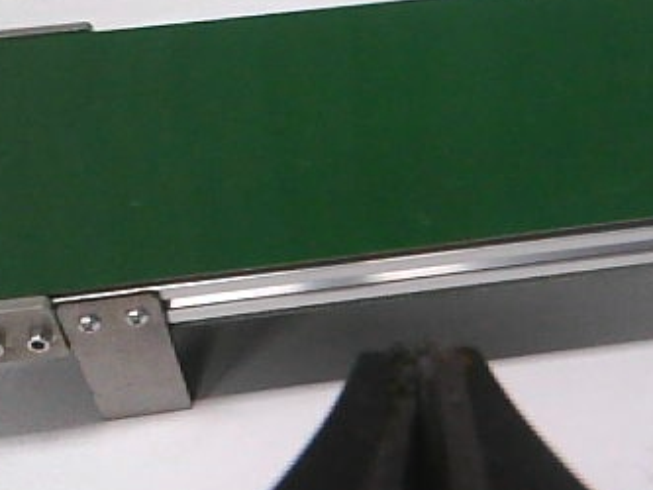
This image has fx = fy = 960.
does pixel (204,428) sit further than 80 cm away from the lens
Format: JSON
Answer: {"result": false}
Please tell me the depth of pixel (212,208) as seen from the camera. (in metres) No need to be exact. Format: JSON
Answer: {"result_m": 0.35}
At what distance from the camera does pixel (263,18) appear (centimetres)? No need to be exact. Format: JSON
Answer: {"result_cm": 43}
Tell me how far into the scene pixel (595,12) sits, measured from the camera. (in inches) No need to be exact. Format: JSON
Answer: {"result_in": 16}
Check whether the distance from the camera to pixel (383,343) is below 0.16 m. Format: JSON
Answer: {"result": false}
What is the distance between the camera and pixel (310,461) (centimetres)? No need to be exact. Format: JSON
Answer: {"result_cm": 9}
